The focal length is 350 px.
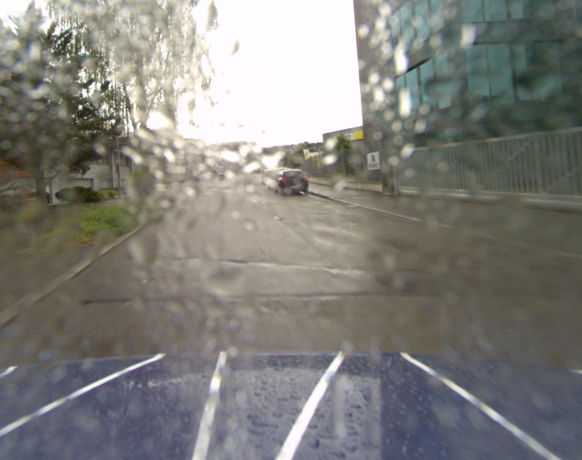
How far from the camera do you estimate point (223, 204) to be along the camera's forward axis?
1764 centimetres

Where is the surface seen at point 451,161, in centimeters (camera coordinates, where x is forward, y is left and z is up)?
(1395, -561, 258)

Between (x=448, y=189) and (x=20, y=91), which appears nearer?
(x=20, y=91)

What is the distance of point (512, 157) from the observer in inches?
455

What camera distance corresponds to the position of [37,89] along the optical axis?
10.8m

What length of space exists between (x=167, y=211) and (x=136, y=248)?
23.2 feet

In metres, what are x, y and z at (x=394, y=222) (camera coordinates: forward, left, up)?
(11.09, -2.84, 0.30)

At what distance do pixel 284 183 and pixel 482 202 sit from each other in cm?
1017

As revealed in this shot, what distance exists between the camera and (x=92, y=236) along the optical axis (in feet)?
24.0

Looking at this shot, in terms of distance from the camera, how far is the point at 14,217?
12.0m

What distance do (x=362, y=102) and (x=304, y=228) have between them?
2050 centimetres

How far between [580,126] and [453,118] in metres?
6.26

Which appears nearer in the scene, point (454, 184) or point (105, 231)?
point (105, 231)

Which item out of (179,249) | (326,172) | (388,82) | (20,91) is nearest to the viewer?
(179,249)

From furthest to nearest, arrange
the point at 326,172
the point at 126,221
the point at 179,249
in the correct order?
1. the point at 326,172
2. the point at 126,221
3. the point at 179,249

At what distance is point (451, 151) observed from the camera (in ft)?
45.0

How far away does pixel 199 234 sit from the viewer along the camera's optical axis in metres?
9.16

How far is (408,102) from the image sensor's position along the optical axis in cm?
2220

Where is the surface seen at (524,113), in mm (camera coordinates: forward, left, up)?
(19132, -11152, 5883)

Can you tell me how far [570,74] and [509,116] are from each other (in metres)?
4.09

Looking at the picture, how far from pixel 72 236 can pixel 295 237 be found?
16.9 feet

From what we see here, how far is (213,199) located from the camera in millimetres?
20079

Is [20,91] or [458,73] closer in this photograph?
[20,91]
